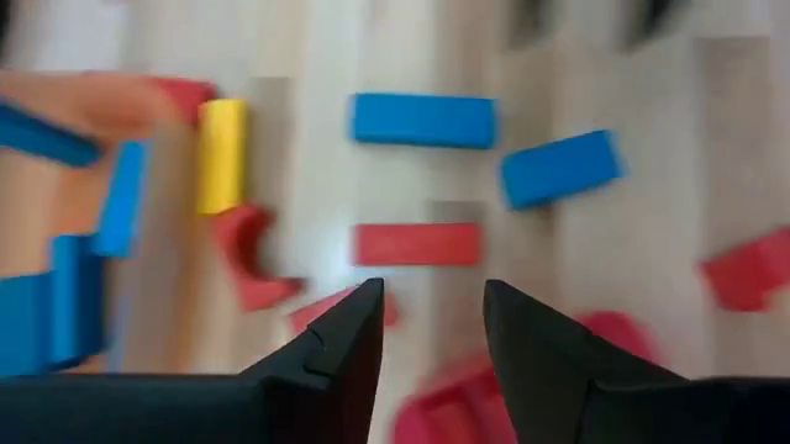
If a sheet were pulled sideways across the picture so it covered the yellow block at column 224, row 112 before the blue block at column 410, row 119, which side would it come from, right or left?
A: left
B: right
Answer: A
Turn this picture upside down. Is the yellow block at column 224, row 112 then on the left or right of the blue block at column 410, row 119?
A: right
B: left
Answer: A
